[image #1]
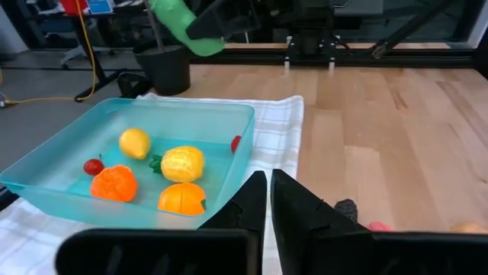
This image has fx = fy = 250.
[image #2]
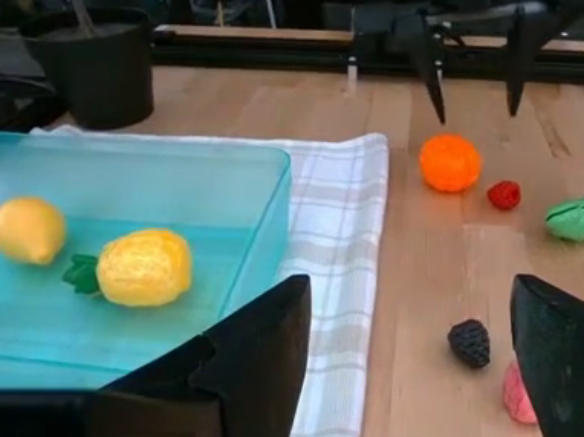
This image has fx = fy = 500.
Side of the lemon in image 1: left.
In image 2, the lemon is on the left.
